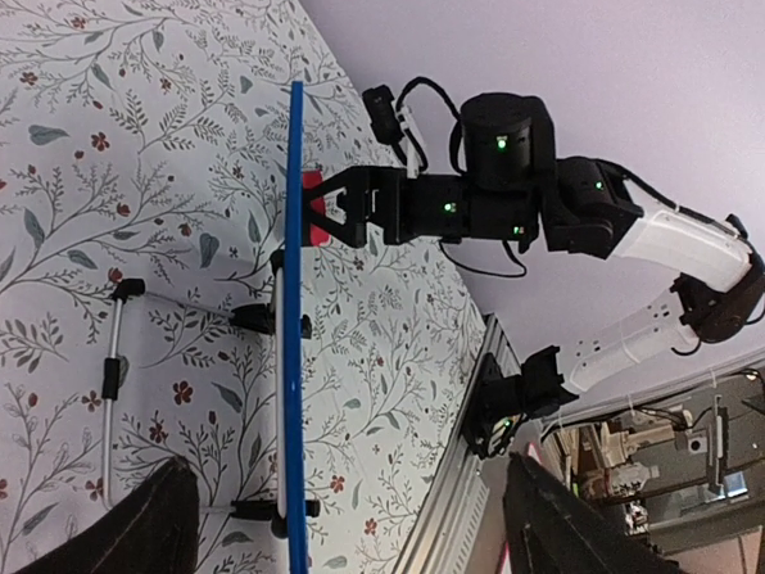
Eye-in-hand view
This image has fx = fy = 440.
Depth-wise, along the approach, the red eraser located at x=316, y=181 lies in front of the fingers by 0.322 metres.
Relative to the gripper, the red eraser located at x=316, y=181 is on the left.
